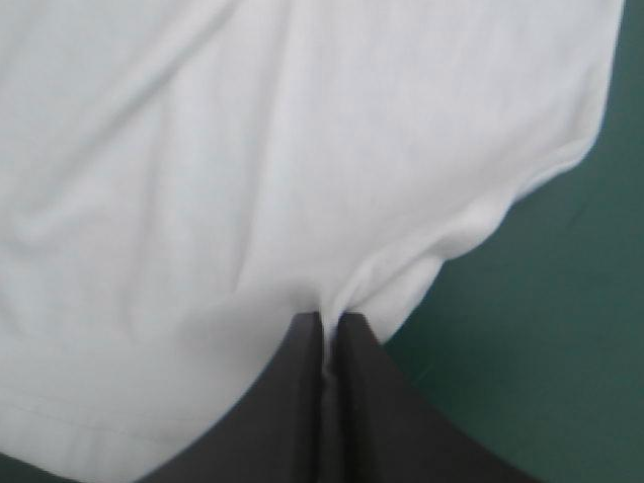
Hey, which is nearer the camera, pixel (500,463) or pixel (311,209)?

Pixel (500,463).

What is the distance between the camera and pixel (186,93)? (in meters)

Approximately 0.226 m.

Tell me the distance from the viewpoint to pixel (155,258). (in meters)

Approximately 0.220 m.

